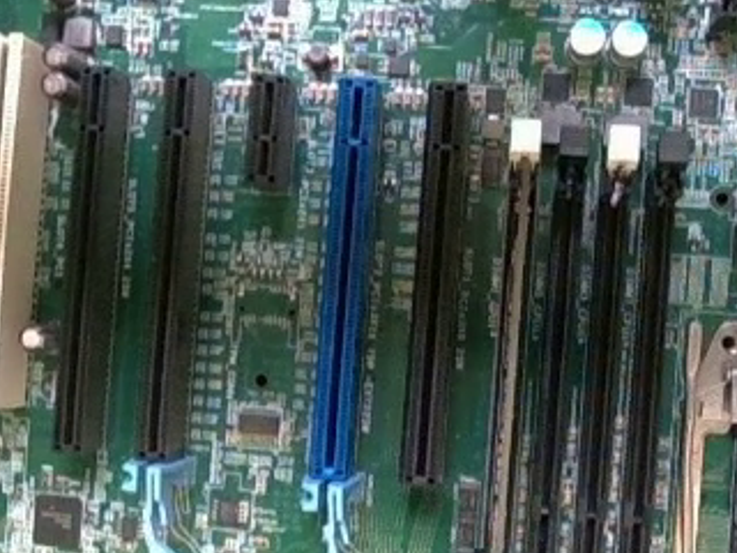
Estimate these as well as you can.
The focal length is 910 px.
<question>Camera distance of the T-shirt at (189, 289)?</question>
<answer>The camera can't see the T-shirt from here.</answer>
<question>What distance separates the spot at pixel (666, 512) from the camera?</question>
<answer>19.5 centimetres.</answer>
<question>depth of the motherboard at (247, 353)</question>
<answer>I'd estimate 21.5 centimetres.</answer>
